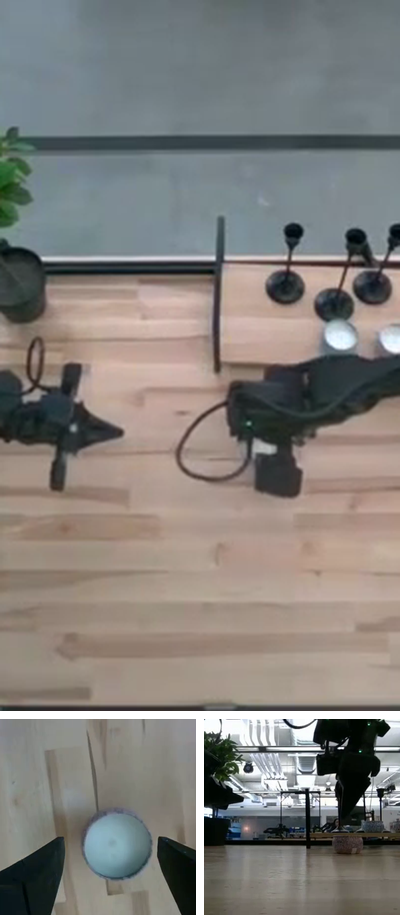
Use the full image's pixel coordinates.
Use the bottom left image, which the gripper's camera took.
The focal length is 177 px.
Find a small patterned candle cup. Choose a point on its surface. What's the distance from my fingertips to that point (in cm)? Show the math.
Where the fingertips would meet: at (115, 845), depth ≈ 10.9 cm
Small patterned candle cup: at (117, 844), depth ≈ 15.2 cm
Ahead = object depth - fingertip depth = 15.2 - 10.9 = 4.3 cm
Right of the fingertips ≈ 0.6 cm
Down from the fingertips ≈ 0.7 cm
Distance = √(ahead² + right² + down²) = √(4.3² + 0.6² + 0.7²) = 4.4 cm
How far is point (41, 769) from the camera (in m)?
0.173
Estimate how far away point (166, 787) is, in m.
0.178
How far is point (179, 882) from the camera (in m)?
0.083
